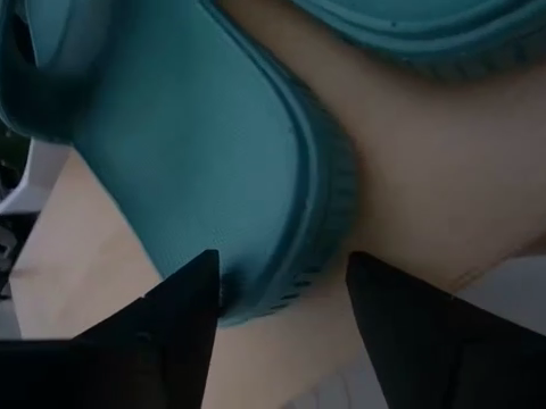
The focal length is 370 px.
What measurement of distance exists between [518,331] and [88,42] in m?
0.189

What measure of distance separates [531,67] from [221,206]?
90mm

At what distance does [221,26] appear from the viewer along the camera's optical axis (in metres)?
0.123

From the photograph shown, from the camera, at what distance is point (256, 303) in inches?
4.11

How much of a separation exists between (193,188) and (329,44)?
67 millimetres

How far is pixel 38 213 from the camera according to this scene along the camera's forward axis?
1.166 ft

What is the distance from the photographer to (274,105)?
0.108 m

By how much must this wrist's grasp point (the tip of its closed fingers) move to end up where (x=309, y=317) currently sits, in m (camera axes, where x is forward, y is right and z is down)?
(0.013, 0.009, 0.017)

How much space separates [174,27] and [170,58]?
11mm

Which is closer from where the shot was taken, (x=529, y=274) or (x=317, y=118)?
(x=317, y=118)

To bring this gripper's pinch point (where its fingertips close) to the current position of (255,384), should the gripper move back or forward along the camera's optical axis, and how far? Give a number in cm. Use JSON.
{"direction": "forward", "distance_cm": 2.5}

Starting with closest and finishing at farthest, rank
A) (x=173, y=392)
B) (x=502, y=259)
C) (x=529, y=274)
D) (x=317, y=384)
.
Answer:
1. (x=173, y=392)
2. (x=502, y=259)
3. (x=317, y=384)
4. (x=529, y=274)

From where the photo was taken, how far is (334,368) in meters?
0.116

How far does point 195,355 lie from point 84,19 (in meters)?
0.157

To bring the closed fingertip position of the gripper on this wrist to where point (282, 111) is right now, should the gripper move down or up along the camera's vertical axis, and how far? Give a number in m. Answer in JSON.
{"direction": "up", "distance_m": 0.046}

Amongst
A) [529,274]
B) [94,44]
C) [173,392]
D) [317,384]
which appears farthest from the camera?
[529,274]

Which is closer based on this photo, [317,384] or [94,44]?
[317,384]

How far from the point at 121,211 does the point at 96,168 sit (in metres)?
0.029

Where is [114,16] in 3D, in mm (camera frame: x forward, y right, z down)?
(160, -71, -84)

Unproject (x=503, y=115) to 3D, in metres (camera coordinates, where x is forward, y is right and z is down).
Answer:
(0.094, 0.057, -0.022)

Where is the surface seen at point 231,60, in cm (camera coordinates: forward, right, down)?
(12.1, -1.4, -4.7)

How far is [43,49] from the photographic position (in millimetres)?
162

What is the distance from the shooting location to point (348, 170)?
0.111m

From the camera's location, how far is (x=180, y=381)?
6.7 cm

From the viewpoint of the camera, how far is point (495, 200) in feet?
0.307

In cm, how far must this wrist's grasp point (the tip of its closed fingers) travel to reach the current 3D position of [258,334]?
3.9
